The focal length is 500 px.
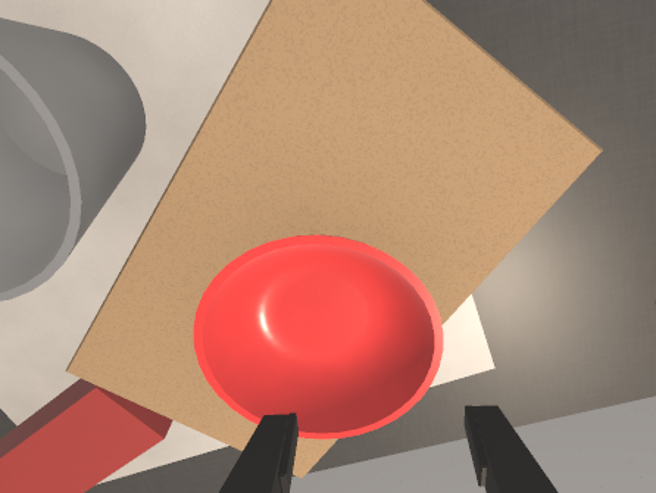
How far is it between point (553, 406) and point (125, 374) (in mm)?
239

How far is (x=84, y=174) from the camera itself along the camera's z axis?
0.16 m

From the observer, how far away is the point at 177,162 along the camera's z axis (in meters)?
0.24

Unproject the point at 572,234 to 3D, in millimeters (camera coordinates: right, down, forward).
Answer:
(124, -6, 245)

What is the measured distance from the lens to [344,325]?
188mm

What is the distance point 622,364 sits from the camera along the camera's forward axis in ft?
0.91

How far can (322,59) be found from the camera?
15.3cm

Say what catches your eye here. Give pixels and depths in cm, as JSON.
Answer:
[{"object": "bowl", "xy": [318, 336], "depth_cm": 19.1}, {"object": "cup", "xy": [5, 152], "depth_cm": 23.2}, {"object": "block", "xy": [59, 455], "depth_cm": 27.5}, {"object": "box", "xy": [337, 156], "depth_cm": 16.5}]

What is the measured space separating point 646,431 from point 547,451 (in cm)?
13.1

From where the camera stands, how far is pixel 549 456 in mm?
642

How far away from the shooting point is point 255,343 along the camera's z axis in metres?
0.19

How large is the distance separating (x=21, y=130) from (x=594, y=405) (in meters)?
0.34

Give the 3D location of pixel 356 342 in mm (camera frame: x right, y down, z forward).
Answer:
(11, 37, 191)

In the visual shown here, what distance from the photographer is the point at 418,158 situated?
0.16 m
